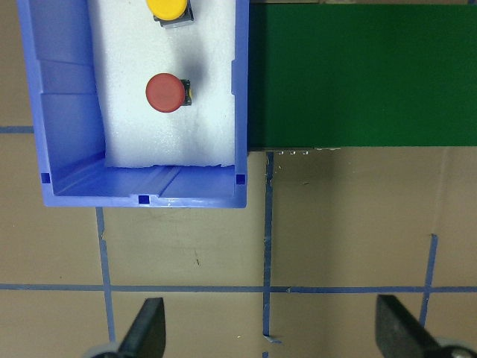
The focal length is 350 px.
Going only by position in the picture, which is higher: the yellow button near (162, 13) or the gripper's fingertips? the yellow button near (162, 13)
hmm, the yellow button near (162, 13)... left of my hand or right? left
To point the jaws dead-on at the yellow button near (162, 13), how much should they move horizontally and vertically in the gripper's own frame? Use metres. 0.087 m to the left; 0.195 m up
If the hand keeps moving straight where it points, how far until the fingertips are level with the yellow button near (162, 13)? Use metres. 0.187 m
